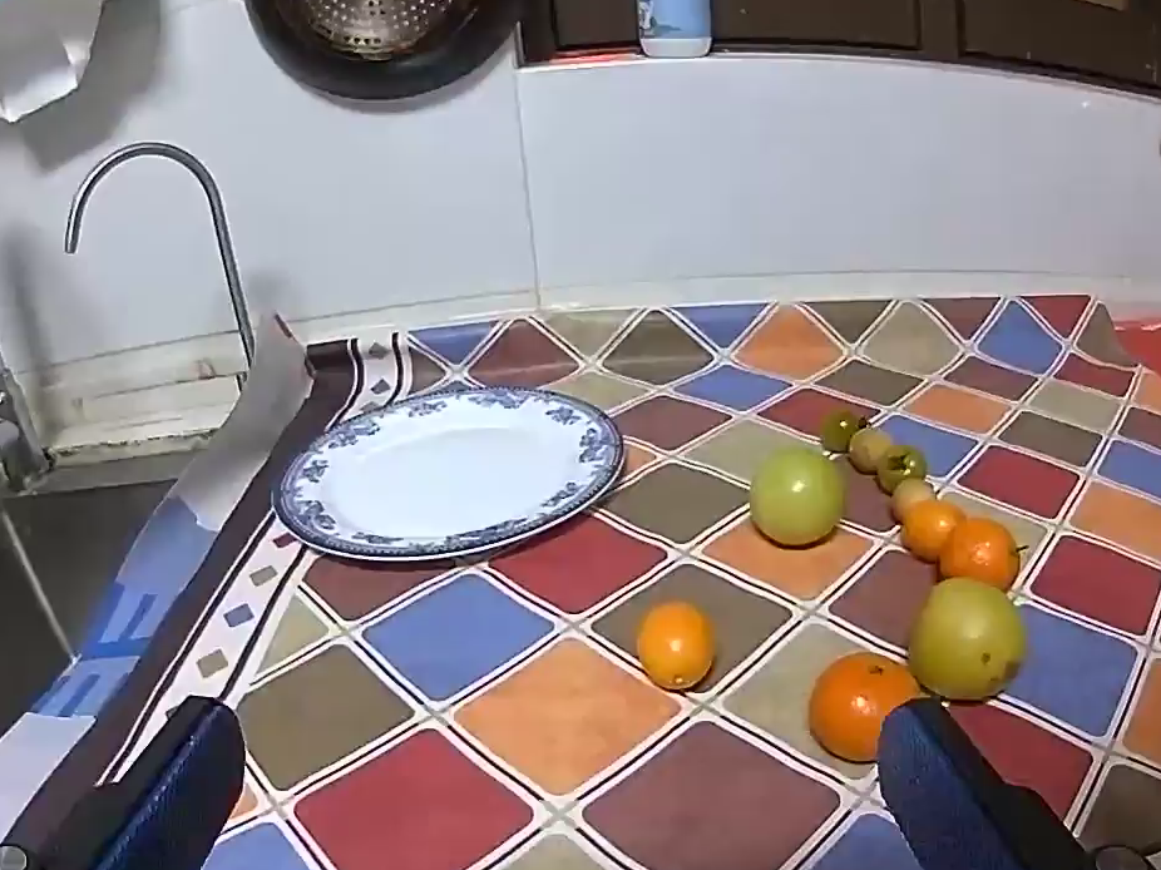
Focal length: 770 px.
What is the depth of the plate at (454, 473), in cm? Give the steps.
Actual size ≈ 21.3 cm
Edge pixels: (279, 511), (621, 438)
Apparent size = sqrt((621 - 279)^2 + (511 - 438)^2) = 350 px
Distance = focal length * actual size / apparent size = 770 * 21.3 / 350 = 46.9 cm
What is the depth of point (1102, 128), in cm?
53.0
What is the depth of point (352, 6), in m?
0.466
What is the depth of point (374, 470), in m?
0.490
